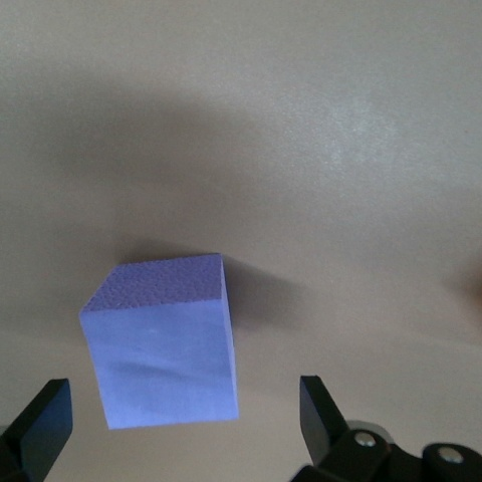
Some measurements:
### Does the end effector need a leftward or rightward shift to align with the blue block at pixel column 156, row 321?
Left

